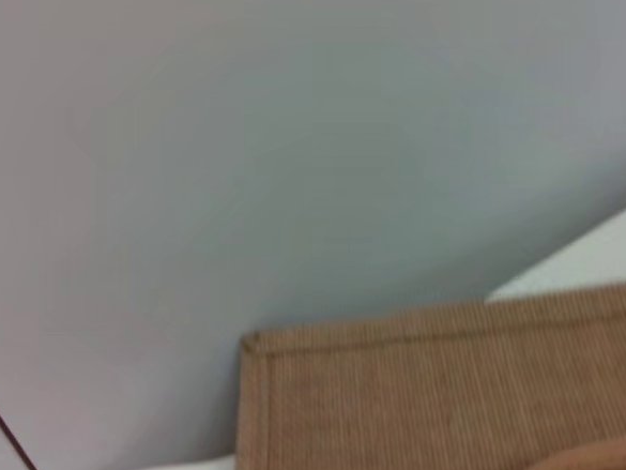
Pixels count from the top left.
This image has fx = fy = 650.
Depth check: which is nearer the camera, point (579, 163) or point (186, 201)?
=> point (186, 201)
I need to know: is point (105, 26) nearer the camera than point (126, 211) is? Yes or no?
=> yes
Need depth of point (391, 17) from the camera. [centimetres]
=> about 26.7 centimeters
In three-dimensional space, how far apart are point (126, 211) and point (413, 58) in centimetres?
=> about 13.8 centimeters
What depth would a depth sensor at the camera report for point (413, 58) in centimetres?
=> about 28.4 centimeters
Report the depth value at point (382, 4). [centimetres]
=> about 26.2 centimeters
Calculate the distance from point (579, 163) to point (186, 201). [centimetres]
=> about 24.6 centimeters
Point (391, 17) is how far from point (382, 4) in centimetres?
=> about 0.7 centimeters
